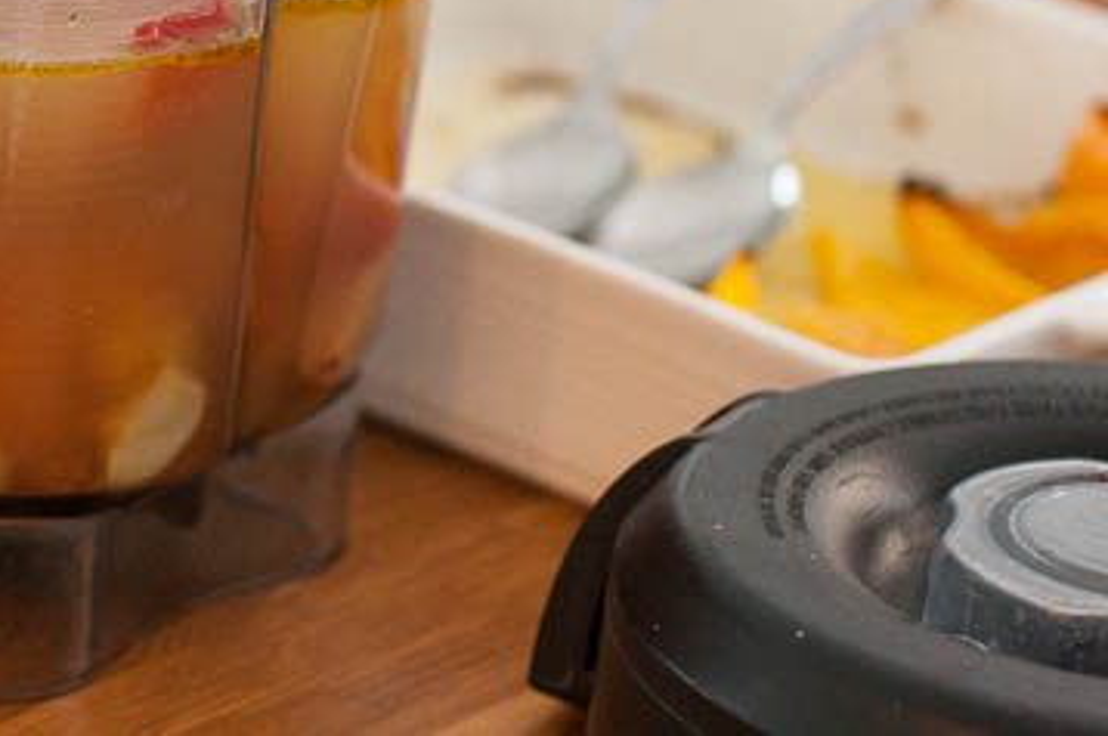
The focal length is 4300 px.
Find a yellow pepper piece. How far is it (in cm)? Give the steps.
Pixel: (889, 295)
Endpoints: (809, 252), (973, 326)
Size in pixels = sqrt((973 - 809)**2 + (326 - 252)**2) = 180 px
Physical size ~ 4.0 cm
Depth = focal length * physical size / size in pixels = 4300 * 4.0 / 180 = 95.6 cm
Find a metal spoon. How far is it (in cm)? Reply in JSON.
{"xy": [759, 162], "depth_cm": 98.6}
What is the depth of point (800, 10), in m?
1.071
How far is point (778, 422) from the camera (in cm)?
78.4
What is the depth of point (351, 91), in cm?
82.9
